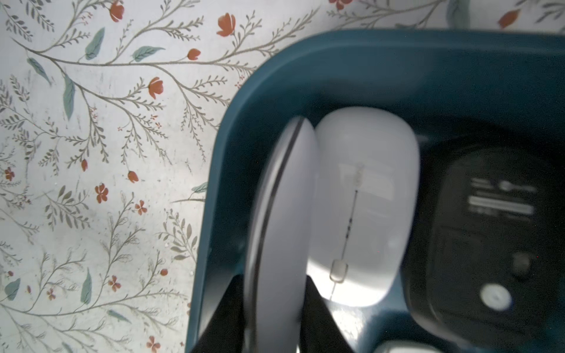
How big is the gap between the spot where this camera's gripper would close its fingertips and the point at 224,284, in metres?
0.026

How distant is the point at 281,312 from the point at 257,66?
0.446ft

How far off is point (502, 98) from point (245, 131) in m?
0.102

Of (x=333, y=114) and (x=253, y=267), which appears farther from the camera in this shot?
(x=333, y=114)

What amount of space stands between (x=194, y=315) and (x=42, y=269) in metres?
0.238

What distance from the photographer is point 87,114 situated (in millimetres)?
178

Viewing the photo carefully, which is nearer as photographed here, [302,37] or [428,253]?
[428,253]

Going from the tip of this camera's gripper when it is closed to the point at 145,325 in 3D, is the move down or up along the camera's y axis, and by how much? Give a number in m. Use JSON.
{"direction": "down", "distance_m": 0.075}

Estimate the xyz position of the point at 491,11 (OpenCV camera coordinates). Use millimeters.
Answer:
(118, -82, 107)

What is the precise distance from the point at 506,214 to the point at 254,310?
0.364 ft

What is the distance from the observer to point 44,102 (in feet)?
0.622

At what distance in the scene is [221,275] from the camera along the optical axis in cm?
9.5

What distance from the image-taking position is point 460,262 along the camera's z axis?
89mm

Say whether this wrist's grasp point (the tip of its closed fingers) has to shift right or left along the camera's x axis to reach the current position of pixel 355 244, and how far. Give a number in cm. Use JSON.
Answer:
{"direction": "right", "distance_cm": 4.0}

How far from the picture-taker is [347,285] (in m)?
0.107

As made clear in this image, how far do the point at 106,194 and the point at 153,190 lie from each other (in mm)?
51

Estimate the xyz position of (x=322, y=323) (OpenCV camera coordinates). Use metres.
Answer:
(0.016, 0.045, 0.064)

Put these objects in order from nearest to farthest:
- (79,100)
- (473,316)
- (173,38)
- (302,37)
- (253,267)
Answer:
(253,267), (473,316), (302,37), (173,38), (79,100)

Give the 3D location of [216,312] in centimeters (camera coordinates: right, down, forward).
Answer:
(-2.1, 4.6, 7.1)

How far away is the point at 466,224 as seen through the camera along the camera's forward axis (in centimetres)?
8.8

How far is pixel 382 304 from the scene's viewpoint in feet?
0.411

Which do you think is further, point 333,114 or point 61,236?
point 61,236

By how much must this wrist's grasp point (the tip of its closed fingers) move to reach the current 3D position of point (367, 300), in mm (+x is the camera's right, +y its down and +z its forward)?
(50, 14, 12)

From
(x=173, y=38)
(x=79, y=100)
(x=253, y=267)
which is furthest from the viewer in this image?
(x=79, y=100)

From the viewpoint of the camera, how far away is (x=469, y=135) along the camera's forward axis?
0.328 ft

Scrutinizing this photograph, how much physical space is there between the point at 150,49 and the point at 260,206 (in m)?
0.167

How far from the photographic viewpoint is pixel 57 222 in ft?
0.637
